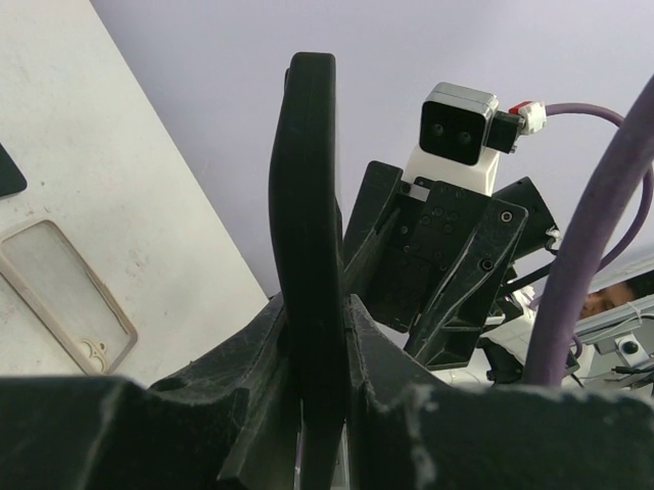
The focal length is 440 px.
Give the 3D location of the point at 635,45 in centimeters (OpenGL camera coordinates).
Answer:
(49.6, 32.2, -69.7)

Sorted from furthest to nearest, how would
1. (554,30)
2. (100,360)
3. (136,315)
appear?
(554,30)
(136,315)
(100,360)

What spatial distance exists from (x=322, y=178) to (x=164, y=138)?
686mm

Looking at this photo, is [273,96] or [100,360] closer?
[100,360]

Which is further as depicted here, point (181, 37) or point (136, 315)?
point (181, 37)

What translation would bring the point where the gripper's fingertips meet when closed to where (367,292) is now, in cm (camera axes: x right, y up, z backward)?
(2.8, -1.2, -13.2)

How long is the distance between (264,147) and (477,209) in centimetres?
55.6

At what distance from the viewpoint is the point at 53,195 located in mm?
441

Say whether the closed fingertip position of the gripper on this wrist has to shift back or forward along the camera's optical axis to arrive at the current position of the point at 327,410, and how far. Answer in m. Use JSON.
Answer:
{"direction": "back", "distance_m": 0.050}

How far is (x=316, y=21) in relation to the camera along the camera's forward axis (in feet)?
2.282

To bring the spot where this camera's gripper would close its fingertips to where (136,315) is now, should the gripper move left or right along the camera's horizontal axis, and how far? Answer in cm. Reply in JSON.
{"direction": "left", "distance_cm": 20.4}

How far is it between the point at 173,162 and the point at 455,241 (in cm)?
54.5

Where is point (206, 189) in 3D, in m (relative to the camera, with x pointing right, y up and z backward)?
(-0.213, 0.099, -0.792)

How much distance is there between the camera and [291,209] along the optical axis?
83 millimetres

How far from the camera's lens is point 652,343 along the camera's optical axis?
773 mm

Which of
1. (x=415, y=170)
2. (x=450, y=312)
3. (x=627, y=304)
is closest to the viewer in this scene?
(x=450, y=312)

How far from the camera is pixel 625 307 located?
0.780 metres

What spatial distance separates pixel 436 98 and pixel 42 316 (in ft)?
1.163

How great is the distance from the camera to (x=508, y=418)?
3.2 centimetres

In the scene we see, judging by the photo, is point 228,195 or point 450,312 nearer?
point 450,312

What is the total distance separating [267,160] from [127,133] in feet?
0.774

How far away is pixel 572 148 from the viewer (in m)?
0.776

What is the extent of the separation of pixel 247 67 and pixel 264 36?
5.5cm

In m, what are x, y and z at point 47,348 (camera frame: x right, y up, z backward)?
(-0.232, -0.086, -0.367)

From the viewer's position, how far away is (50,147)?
464mm

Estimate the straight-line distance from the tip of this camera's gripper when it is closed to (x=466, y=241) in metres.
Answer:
0.131

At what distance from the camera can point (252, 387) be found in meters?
0.072
